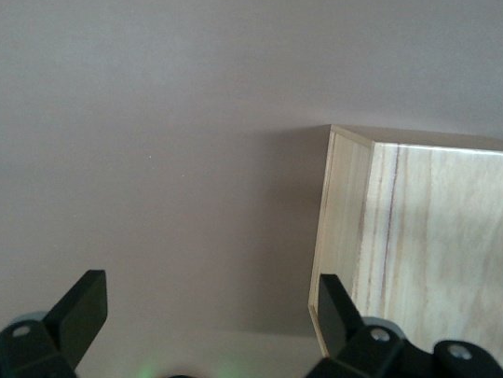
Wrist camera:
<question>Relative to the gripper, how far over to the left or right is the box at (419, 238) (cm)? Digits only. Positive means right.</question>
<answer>23.1</answer>
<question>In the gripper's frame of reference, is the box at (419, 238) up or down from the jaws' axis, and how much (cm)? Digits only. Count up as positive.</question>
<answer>-5.8</answer>
